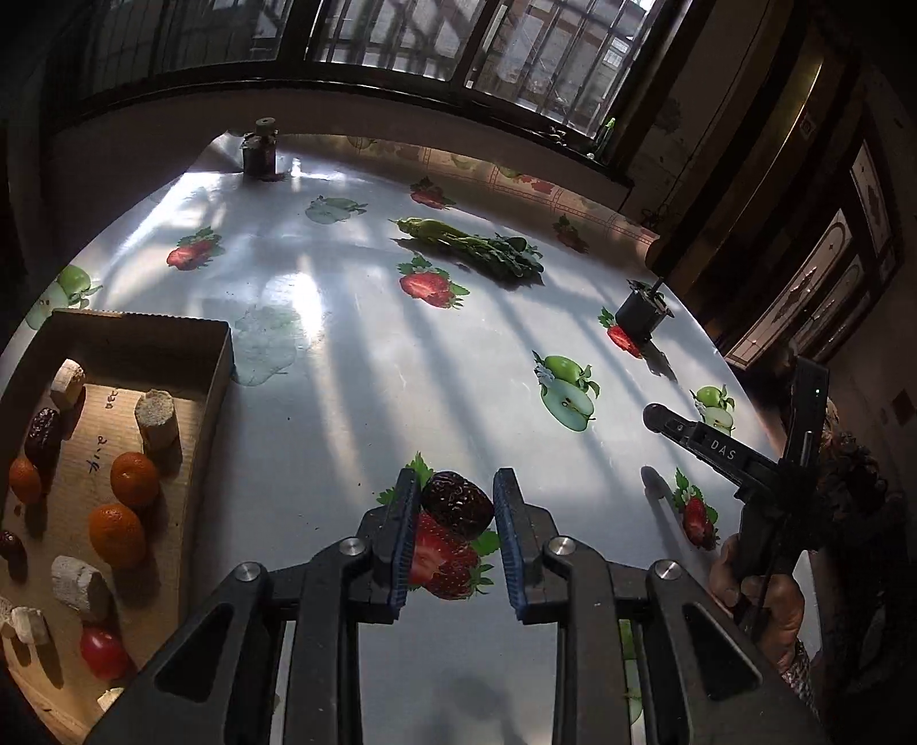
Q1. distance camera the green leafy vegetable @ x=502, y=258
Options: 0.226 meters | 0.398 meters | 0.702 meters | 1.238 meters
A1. 0.398 meters

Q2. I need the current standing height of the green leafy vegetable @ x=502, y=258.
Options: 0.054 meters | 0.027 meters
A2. 0.027 meters

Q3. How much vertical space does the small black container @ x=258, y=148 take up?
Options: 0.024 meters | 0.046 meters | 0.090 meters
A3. 0.090 meters

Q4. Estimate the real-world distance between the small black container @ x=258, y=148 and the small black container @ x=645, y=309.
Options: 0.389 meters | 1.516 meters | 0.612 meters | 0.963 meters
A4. 0.612 meters

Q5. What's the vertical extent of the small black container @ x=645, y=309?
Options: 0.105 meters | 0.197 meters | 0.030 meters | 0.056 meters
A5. 0.056 meters

